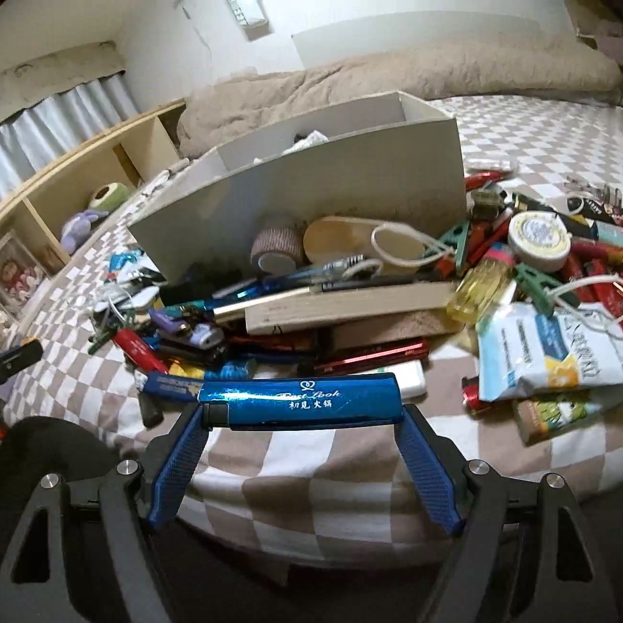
Prompt: Before grasping, the arm should get the red pen at (132, 344) into the image centre. Should the camera yaw left or right?
Response: Left

Prompt: Subtracting the camera distance of the red pen at (132, 344) from that of the shiny blue lighter at (369, 398), is the result positive or negative?
Response: Negative

Prompt: Consider two claims. First: the red pen at (132, 344) is farther from the lens than the shiny blue lighter at (369, 398). Second: the shiny blue lighter at (369, 398) is farther from the lens than the red pen at (132, 344). Which one is wrong, the first claim or the second claim?
Response: The second claim

Prompt: Would a gripper nudging the red pen at (132, 344) straight to the image's closest side edge push it right or left?
Response: Left

